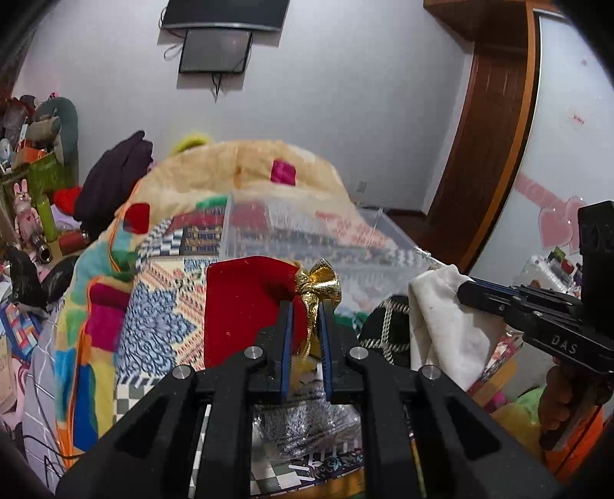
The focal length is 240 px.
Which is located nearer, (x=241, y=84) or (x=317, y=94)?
(x=241, y=84)

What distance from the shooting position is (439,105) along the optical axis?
160.6cm

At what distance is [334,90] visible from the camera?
1338 mm

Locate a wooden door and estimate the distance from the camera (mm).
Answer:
[484, 134], 1448 mm

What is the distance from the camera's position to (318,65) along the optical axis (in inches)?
47.21

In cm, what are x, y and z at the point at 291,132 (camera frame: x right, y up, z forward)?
(-11.1, 77.2, 144.7)

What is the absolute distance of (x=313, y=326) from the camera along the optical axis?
120 mm

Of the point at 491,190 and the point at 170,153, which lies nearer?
the point at 170,153

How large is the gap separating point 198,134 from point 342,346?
1.551 meters

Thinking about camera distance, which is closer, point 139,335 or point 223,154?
point 139,335

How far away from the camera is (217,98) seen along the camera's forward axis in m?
1.156

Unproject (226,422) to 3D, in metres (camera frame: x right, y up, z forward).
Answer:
(-0.021, -0.045, 0.046)

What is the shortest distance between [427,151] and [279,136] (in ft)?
4.554

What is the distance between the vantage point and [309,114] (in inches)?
55.36

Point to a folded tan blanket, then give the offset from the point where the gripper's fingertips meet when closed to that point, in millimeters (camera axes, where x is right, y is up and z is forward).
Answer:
(246, 173), offset (-187, 262, 546)

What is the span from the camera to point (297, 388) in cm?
15.2

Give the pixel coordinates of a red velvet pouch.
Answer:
(242, 307)

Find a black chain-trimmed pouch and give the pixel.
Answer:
(384, 326)

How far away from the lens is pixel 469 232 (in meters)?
1.722

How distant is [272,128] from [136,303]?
4.771 ft

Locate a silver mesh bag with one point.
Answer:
[303, 422]

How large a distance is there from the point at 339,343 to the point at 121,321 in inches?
16.87
